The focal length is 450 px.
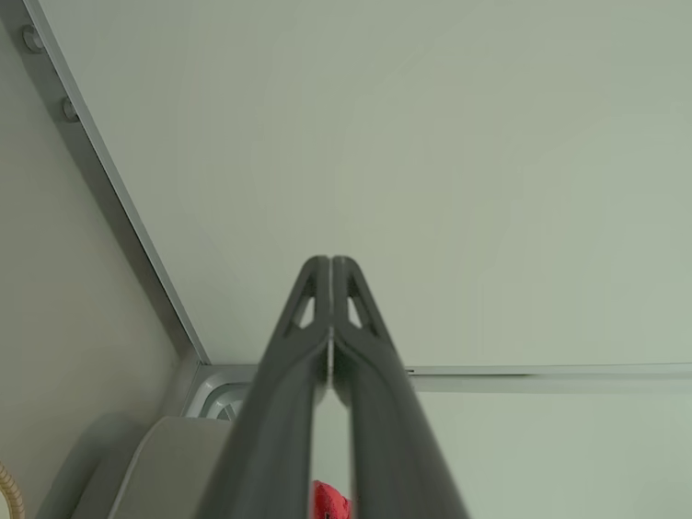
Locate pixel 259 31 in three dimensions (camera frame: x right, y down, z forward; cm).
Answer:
(-10.2, -27.2, 51.4)

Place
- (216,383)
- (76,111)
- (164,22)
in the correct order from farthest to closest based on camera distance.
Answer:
1. (216,383)
2. (76,111)
3. (164,22)

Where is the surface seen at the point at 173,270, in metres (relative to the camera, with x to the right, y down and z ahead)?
(-0.299, 0.017, 0.759)

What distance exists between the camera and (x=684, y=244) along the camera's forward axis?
635mm

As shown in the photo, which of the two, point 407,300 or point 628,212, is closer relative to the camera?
point 628,212

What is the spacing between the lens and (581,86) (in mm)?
521

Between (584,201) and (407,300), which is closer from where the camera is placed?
(584,201)

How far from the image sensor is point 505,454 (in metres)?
1.014

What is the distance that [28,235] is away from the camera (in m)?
0.572

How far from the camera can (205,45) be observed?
52.7 centimetres

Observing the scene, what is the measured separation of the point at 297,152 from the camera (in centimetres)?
60.8

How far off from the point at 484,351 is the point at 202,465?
51.2cm

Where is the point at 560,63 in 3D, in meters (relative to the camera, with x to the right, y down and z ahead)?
(0.242, -0.222, 0.508)

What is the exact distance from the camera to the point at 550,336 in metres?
0.788

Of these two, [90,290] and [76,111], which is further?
[90,290]

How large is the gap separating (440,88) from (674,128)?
27.9 centimetres

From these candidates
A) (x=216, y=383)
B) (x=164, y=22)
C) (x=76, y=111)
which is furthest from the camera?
(x=216, y=383)

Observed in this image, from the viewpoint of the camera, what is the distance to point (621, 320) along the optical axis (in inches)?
29.21

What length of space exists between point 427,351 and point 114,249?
1.937 feet

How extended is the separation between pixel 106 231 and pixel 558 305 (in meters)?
0.759

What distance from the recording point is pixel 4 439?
52.2 cm

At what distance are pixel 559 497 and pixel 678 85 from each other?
0.968m

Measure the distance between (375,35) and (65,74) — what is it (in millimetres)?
413
